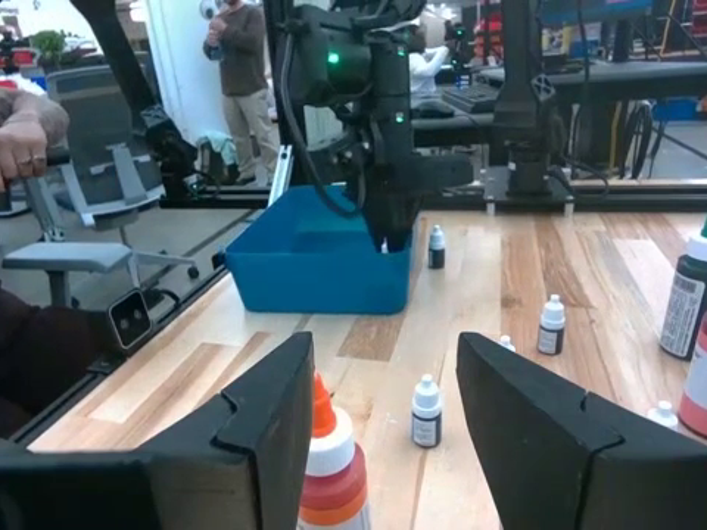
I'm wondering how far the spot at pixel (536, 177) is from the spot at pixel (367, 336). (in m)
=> roughly 0.408 m
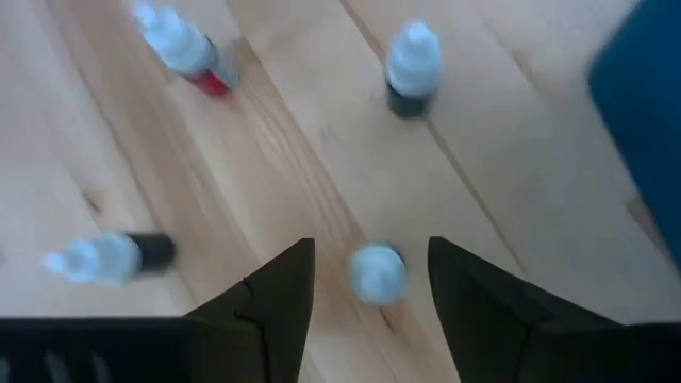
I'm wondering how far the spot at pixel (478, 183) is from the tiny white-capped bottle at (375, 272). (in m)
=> roughly 0.066 m
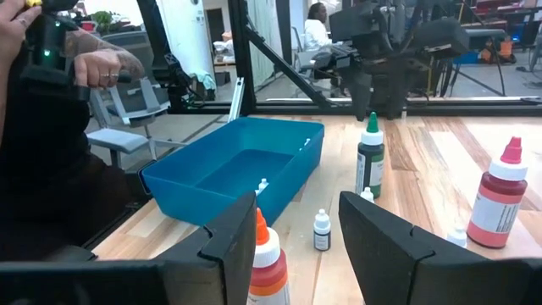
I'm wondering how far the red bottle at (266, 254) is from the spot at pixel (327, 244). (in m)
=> roughly 0.137 m
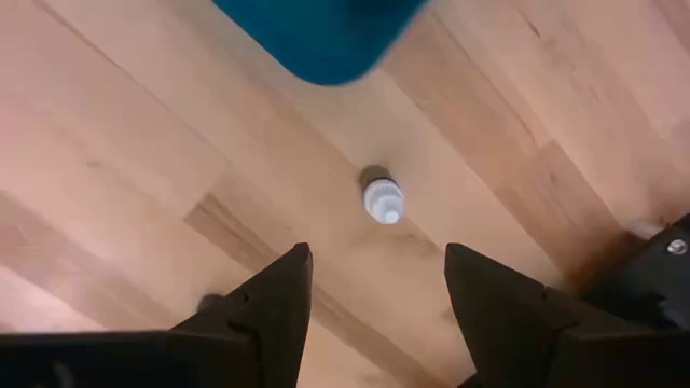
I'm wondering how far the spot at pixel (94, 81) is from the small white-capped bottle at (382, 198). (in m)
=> roughly 0.148 m
